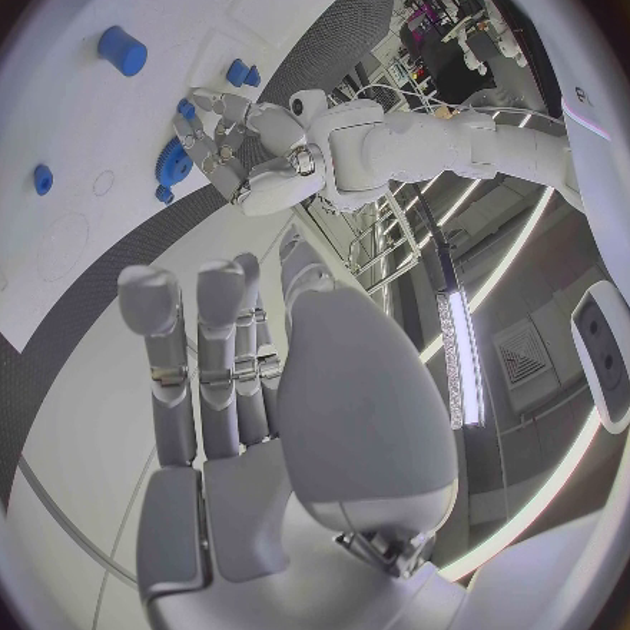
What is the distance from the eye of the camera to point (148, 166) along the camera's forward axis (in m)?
0.145

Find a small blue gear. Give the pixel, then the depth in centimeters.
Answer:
(175, 161), 16.8 centimeters

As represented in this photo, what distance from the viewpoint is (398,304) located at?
7.601ft

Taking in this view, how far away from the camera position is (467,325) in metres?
0.510

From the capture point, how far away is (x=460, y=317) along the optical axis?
53.2 centimetres

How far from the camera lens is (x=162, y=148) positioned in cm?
14.7

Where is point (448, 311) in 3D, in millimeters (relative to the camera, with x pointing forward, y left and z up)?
(560, -447, 12)

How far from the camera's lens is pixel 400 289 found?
2.412m

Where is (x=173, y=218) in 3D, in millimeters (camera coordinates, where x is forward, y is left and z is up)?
(294, 269, 153)

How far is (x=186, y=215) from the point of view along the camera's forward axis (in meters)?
0.340

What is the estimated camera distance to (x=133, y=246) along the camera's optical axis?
0.715 ft

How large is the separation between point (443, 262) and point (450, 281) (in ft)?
0.199
